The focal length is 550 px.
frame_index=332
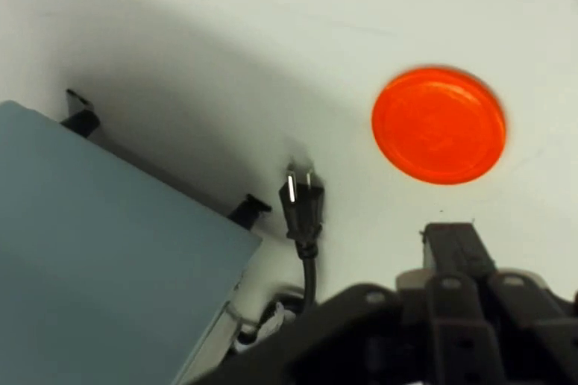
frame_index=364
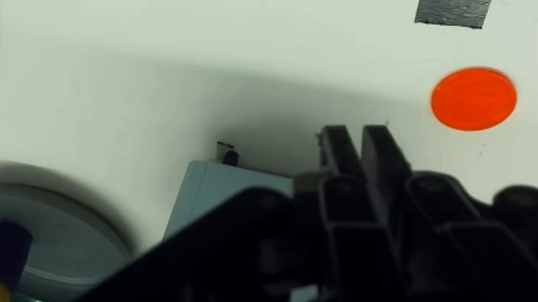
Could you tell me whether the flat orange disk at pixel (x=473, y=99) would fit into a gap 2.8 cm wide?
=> No
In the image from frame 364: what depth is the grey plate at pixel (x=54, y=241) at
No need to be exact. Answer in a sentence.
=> The z-distance from the camera to the grey plate at pixel (x=54, y=241) is 72 cm.
